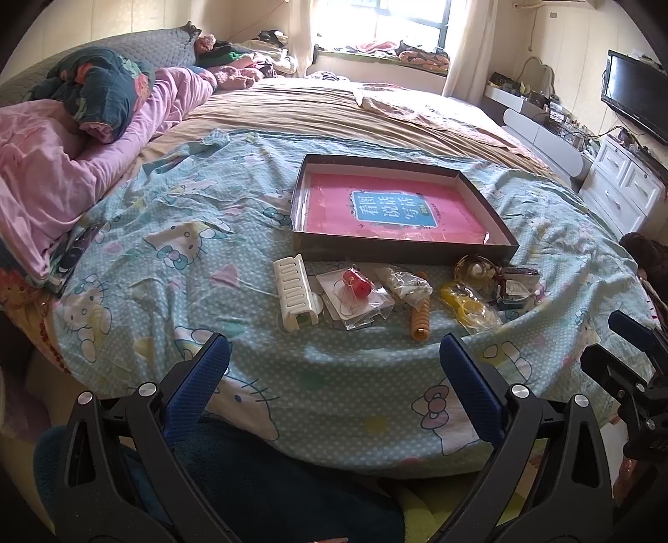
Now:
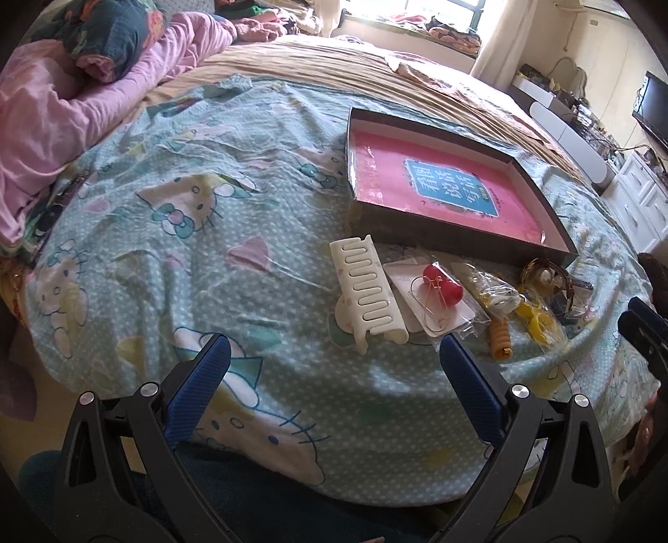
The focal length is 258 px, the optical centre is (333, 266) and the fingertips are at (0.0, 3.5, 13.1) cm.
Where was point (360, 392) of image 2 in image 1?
[295, 361]
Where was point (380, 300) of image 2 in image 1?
[299, 294]
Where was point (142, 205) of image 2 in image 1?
[148, 247]
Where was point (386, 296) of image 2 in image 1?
[304, 291]
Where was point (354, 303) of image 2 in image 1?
[283, 297]
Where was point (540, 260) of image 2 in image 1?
[471, 256]
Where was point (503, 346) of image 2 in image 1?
[418, 327]
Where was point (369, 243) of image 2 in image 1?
[299, 260]
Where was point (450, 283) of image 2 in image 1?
[358, 281]
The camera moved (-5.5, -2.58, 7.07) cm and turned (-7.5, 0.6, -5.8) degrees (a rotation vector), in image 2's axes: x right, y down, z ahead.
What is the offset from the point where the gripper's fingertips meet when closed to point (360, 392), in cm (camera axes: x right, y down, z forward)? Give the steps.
In image 1: (295, 361)
Lens distortion: too large to triangulate
Estimated depth ≈ 13.7 cm
Right of the camera ≈ 1.6 cm
Down from the camera ≈ 7.3 cm
Offset = (right, down, depth) - fingertips = (1.6, 7.3, 13.7) - (0.0, 3.5, 13.1) = (1.6, 3.8, 0.6) cm
If I closed now, would that point be between the fingertips? no
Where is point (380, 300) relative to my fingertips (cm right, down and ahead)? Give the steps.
In image 1: (299, 294)
Lens distortion: small
Without the rotation = (299, 294) rotated by (7.5, -0.6, 5.8) degrees = (295, 256)
Shift in x = 295 - 380 = -85 px
Pixels from centre = 295 - 333 = -38 px
Depth = (focal length × move right - pixels from centre × move ahead) / shift = (258 × (-5.5) - (-38) × 7.07) / (-85) = (-1419 - (-268.66)) / (-85) = -1150.34 / (-85) = 13.5 cm
Right of the camera = (x - centre x) × depth / focal length = (380 - 333) × 13.5 / 258 = 2.5 cm
Down from the camera = (y - centre y) × depth / focal length = (300 - 266) × 13.5 / 258 = 1.8 cm
Offset = (right, down, depth) - fingertips = (2.5, 1.8, 13.5) - (0.0, 3.5, 13.1) = (2.5, -1.7, 0.4) cm
If I closed now, would that point be between the fingertips? maybe
